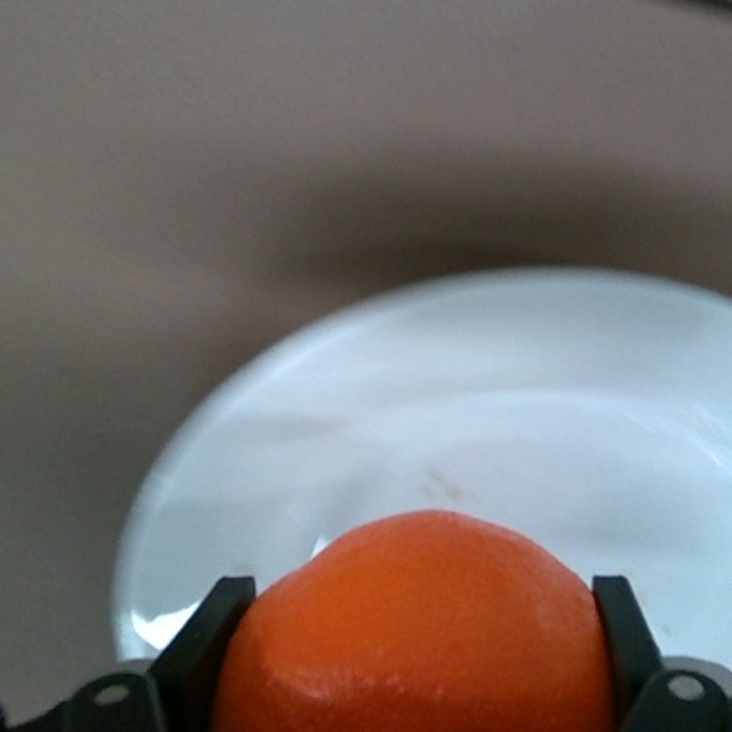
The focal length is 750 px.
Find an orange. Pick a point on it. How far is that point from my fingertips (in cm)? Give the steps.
Where the fingertips would meet: at (422, 606), depth ~ 16.4 cm
Orange: at (431, 647), depth ~ 11.5 cm
Forward = object depth - fingertip depth = 11.5 - 16.4 = -4.9 cm
Right of the fingertips ~ 0.4 cm
Down from the fingertips ~ -1.2 cm
Straight-line distance = sqrt(forward**2 + right**2 + down**2) = sqrt((-4.9)**2 + 0.4**2 + (-1.2)**2) = 5.1 cm
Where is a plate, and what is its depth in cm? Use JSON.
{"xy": [642, 422], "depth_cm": 21.3}
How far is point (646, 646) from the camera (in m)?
0.125
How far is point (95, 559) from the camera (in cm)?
23.2
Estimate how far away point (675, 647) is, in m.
0.246
